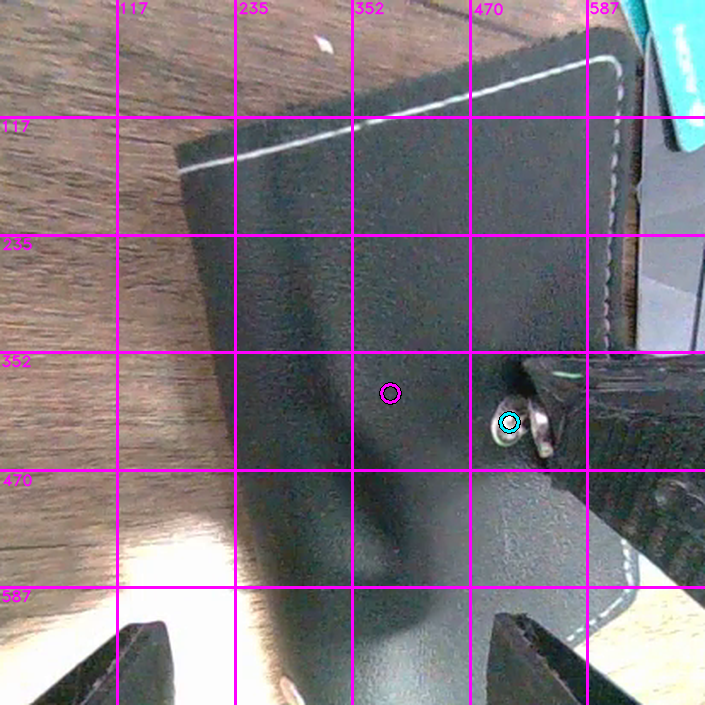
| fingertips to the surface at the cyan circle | 2.8 cm right, 2.6 cm up and 2.4 cm forward |
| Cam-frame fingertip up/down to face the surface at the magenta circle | up |
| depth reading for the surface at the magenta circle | 9.4 cm |
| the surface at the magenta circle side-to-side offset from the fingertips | 0.8 cm right |
